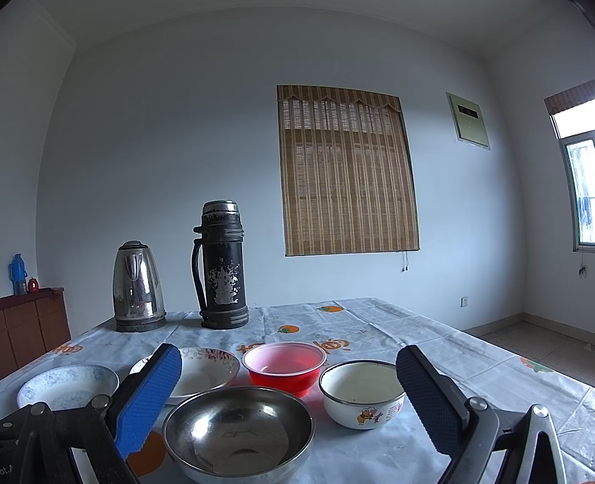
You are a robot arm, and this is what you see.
Operator: Would the point at (490, 324) be more than 4.6 meters from the camera in this shot? True or false?
Robot: False.
Operator: Please report the distance between the lens and the point at (74, 184). [meters]
Robot: 1.74
Operator: What's the camera's distance to the point at (486, 385) (meters)?
Robot: 0.26
